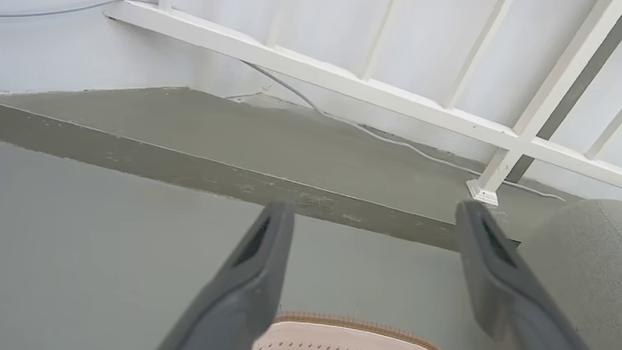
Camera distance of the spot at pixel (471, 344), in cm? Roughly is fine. 70 cm
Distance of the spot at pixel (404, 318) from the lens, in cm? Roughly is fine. 70 cm
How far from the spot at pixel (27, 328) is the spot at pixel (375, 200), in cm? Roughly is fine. 59 cm
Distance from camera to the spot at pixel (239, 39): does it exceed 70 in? No
